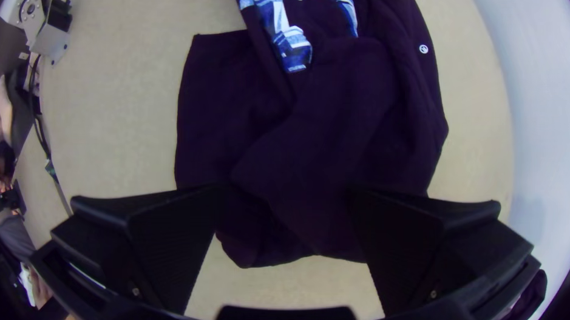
<question>Need depth of pixel <337, 9> from the camera. [m] Format: JSON</question>
<answer>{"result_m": 0.117}</answer>
<question>Which has the lower depth value, pixel <165, 129> or pixel <414, 148>? Format: JSON</question>
<answer>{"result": "pixel <414, 148>"}</answer>
<question>Figure out whether pixel <329, 259> or pixel <243, 44> is nearer the camera. Format: JSON</question>
<answer>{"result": "pixel <243, 44>"}</answer>
<question>Can you tell how far pixel <193, 168> is from the camera (m)? Format: JSON</question>
<answer>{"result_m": 0.151}</answer>
